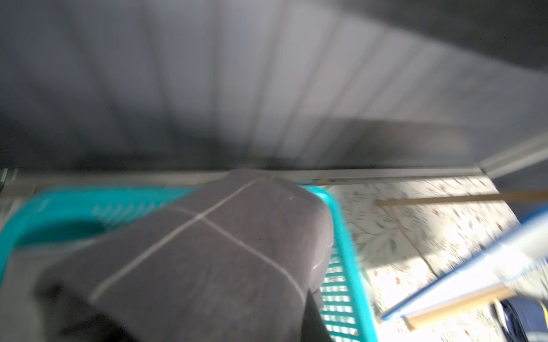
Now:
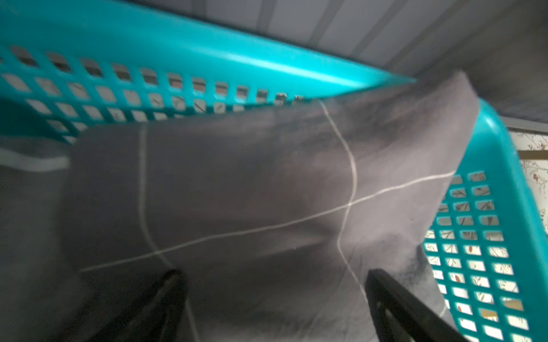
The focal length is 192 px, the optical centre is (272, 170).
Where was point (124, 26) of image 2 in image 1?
[146, 194]
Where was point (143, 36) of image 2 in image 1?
[152, 196]
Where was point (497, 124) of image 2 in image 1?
[328, 198]
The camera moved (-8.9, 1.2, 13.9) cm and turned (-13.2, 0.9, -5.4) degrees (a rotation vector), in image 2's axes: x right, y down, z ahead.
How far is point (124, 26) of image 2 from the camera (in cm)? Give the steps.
Match in image 1: (146, 194)
Lens distortion: small, but non-square pixels can throw off triangulation
Depth ≈ 7.0 cm
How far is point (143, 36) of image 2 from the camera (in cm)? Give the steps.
Match in image 1: (152, 196)
Lens distortion: small, but non-square pixels can throw off triangulation
Depth ≈ 7.2 cm
